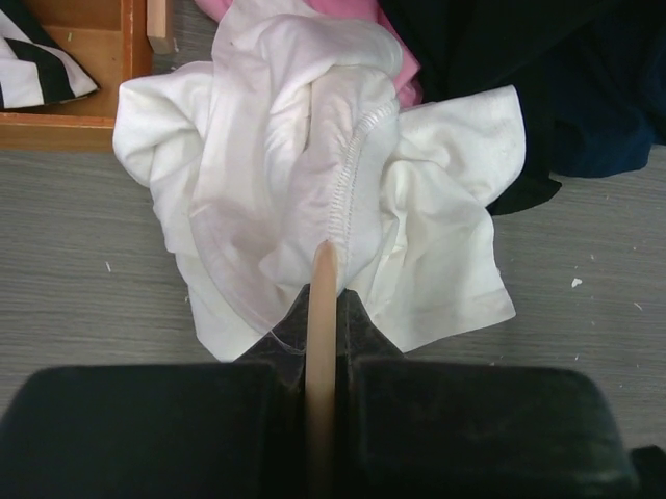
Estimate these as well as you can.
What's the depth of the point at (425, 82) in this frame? 29.4cm
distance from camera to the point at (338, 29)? 21.2cm
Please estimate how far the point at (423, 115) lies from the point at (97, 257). 24.0cm
